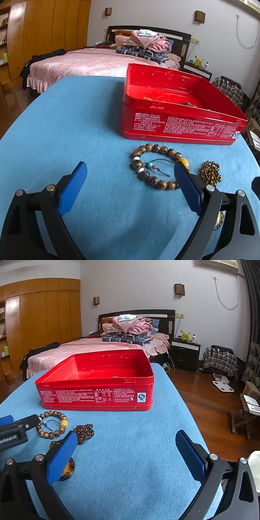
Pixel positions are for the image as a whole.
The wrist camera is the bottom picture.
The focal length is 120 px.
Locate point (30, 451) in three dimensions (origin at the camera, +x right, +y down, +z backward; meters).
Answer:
(-0.160, 0.096, -0.129)

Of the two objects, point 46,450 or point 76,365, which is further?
point 76,365

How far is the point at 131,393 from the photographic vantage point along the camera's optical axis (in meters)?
0.20

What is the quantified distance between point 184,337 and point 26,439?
2082mm

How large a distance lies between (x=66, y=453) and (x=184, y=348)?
1997 mm

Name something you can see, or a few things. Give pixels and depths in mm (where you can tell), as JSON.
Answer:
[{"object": "box", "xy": [96, 392], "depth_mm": 203}, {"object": "nightstand", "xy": [185, 354], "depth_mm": 1739}, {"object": "small stool", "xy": [246, 412]}, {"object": "round amber pendant", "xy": [67, 468]}]

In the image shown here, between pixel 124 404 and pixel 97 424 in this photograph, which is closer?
pixel 97 424

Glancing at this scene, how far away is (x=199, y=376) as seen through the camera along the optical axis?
65.97 inches

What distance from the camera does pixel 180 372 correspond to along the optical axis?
1.77 meters

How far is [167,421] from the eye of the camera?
0.651 ft

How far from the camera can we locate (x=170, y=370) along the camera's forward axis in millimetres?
1863

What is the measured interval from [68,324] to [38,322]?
917mm

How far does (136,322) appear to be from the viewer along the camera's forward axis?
1.24m

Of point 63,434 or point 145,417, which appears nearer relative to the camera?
point 63,434

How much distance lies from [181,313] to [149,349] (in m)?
1.19

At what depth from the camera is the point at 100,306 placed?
102.59 inches

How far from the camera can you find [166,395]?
0.27 m

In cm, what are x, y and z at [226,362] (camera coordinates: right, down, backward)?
(154.0, -45.7, -147.5)
